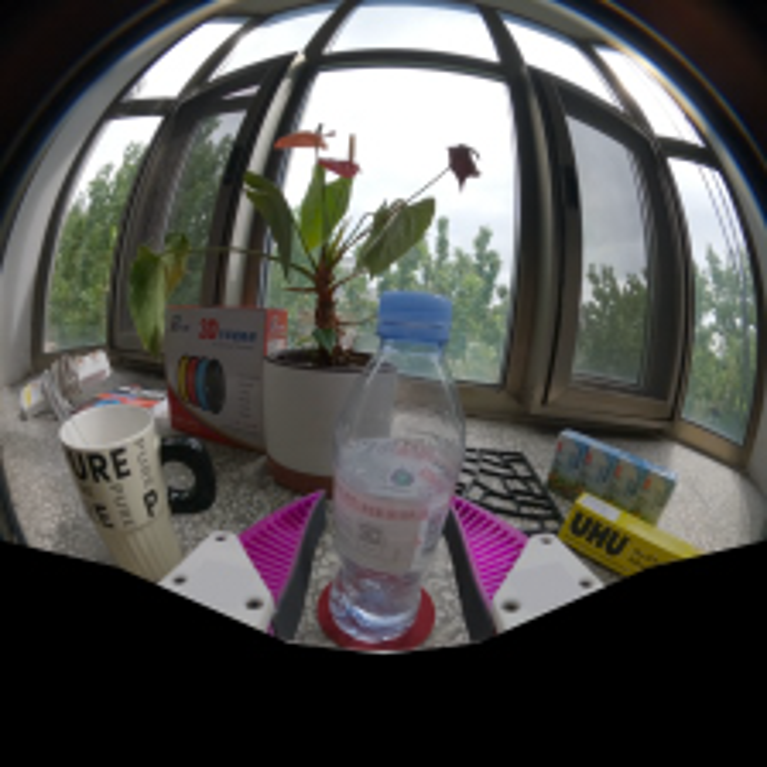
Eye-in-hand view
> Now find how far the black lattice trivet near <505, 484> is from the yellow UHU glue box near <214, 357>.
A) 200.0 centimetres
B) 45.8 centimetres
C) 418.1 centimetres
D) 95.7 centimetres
B
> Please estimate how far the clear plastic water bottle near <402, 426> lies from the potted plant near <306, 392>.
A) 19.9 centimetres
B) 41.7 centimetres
A
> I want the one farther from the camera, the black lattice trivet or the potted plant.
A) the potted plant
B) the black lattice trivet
B
